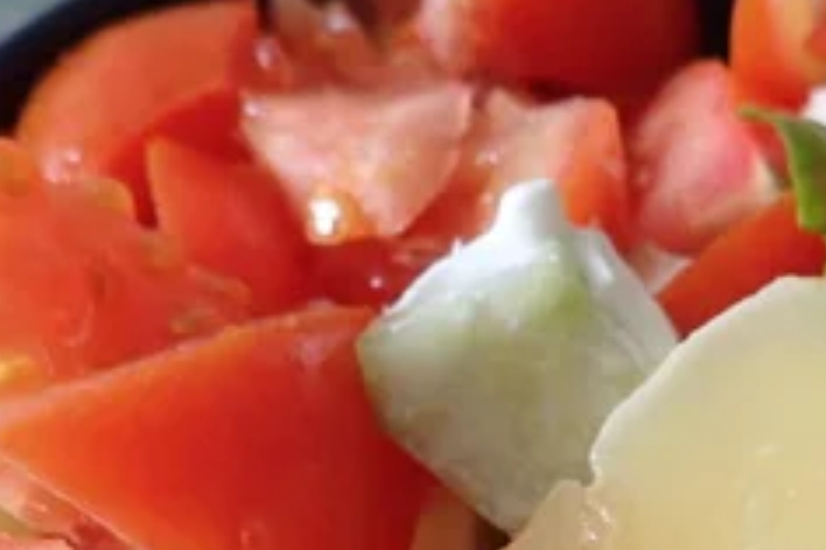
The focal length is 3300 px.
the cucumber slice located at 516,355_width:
0.02 metres
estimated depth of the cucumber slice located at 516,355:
0.27 metres
